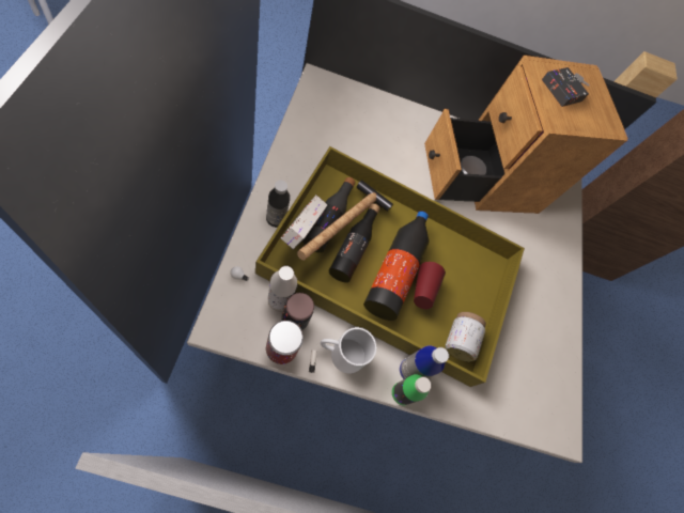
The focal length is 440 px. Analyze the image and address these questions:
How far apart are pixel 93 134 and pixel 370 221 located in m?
0.678

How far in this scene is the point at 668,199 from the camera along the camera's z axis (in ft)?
5.825

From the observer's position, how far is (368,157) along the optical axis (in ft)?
4.311

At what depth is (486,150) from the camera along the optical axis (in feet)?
4.595

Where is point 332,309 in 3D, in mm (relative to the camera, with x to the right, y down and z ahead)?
(-22, 127, 1059)

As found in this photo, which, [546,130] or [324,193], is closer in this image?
[546,130]

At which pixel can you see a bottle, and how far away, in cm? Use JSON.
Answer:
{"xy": [410, 390], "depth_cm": 94.3}

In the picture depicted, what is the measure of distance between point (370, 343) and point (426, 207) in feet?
1.439

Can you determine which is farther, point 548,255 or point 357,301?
point 548,255

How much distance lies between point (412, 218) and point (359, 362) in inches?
17.42

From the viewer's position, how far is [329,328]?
3.518 ft

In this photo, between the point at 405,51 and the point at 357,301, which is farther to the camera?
the point at 405,51

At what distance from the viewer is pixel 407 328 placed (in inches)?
43.76

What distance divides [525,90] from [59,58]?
971 millimetres

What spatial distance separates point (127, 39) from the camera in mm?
673

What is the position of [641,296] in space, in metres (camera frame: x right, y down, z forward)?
(1.624, 0.217, 2.393)

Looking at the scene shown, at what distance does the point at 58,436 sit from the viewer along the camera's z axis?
62.24 inches

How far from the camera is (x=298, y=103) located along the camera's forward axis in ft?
4.413

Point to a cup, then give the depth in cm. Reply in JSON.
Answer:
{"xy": [428, 284], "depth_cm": 108.7}

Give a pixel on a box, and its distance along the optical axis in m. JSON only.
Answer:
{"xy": [304, 222], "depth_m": 1.019}
